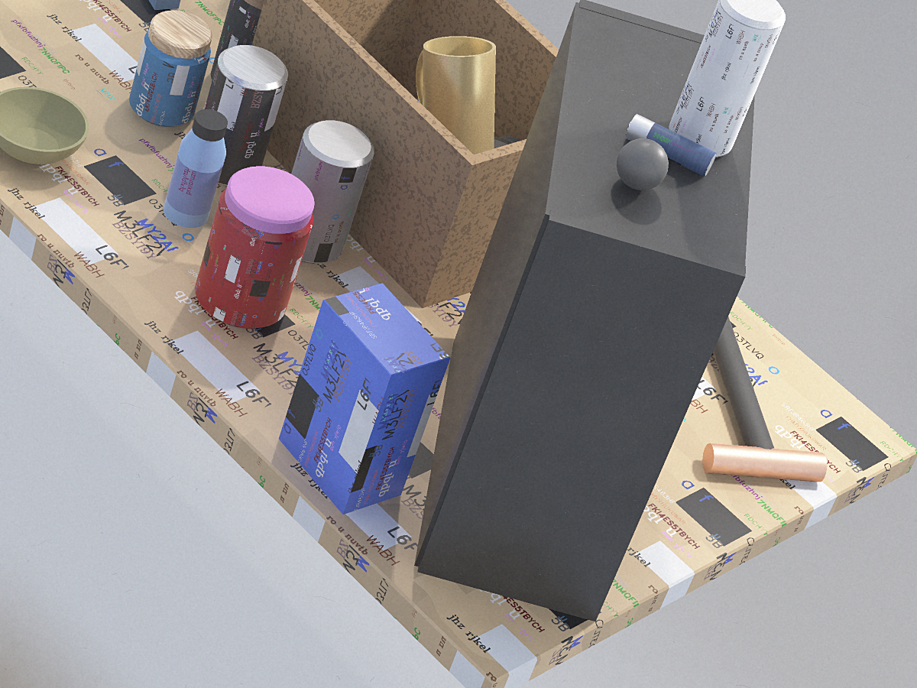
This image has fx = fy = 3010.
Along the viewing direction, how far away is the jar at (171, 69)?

2.80 m.

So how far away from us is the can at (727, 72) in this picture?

2.32 m.

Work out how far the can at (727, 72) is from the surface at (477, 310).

0.38 m.

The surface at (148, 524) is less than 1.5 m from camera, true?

No.

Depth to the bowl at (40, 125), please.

2.79 m.

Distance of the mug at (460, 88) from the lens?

2.73 m.

